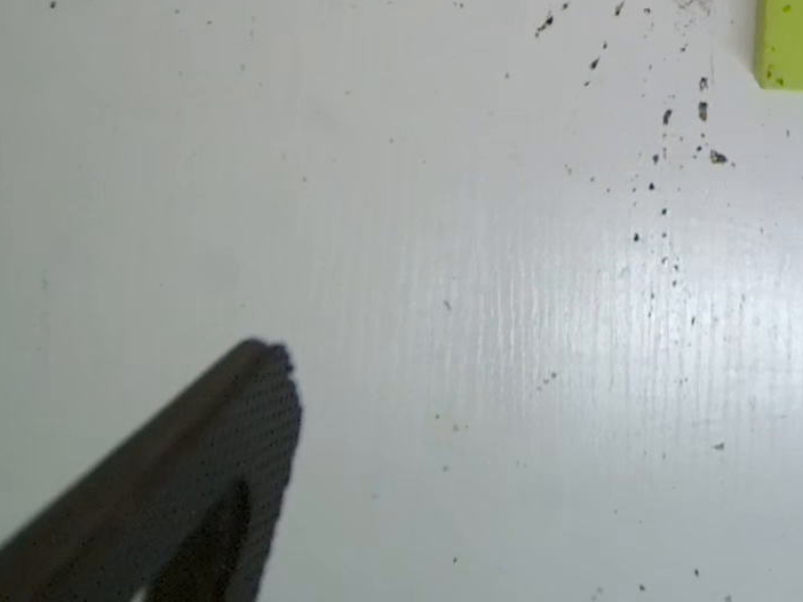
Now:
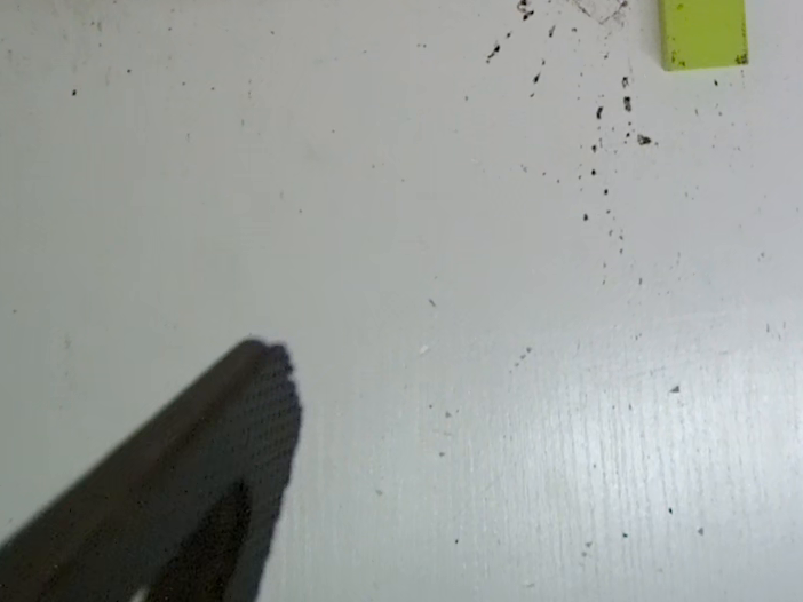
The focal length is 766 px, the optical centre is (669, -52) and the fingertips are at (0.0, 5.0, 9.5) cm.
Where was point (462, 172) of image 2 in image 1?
[494, 163]
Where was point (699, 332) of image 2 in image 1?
[756, 388]
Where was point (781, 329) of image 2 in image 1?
out of view
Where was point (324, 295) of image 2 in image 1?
[322, 279]
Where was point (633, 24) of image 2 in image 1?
[722, 14]
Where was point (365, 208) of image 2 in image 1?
[376, 188]
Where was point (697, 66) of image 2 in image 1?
[798, 87]
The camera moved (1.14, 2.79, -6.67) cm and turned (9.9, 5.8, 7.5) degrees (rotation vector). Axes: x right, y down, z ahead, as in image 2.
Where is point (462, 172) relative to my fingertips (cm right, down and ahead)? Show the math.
Same point in image 1: (494, 163)
Lens distortion: small
With the camera's turn undone = (494, 163) rotated by (-9.9, -5.8, -7.5) degrees = (437, 352)
Shift in y = 352 - 172 = 180 px
Pixels from centre = 352 - (-52) = 404 px
Depth = (focal length * move down - pixels from centre * move ahead) / shift = (766 * 2.79 - 404 * (-6.67)) / 180 = (2137.14 - (-2694.68)) / 180 = 4831.82 / 180 = 26.8 cm
Right of the camera ~ -7.3 cm
Down from the camera ~ 7.3 cm
From the fingertips = (right, down, depth) - fingertips = (-7.3, 7.3, 26.8) - (0.0, 5.0, 9.5) = (-7.3, 2.3, 17.3) cm
Is that point where the fingertips would close? no
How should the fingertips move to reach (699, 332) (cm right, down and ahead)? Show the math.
Same point in image 1: (756, 388)
Lens distortion: small
With the camera's turn undone = (756, 388) rotated by (-9.9, -5.8, -7.5) degrees = (756, 566)
Shift in y = 566 - 332 = 234 px
Pixels from centre = 566 - (-52) = 618 px
Depth = (focal length * move down - pixels from centre * move ahead) / shift = (766 * 2.79 - 618 * (-6.67)) / 234 = (2137.14 - (-4122.06)) / 234 = 6259.2 / 234 = 26.7 cm
Right of the camera ~ 1.0 cm
Down from the camera ~ 12.6 cm
From the fingertips = (right, down, depth) - fingertips = (1.0, 12.6, 26.7) - (0.0, 5.0, 9.5) = (1.0, 7.6, 17.2) cm
Is that point where the fingertips would close? no
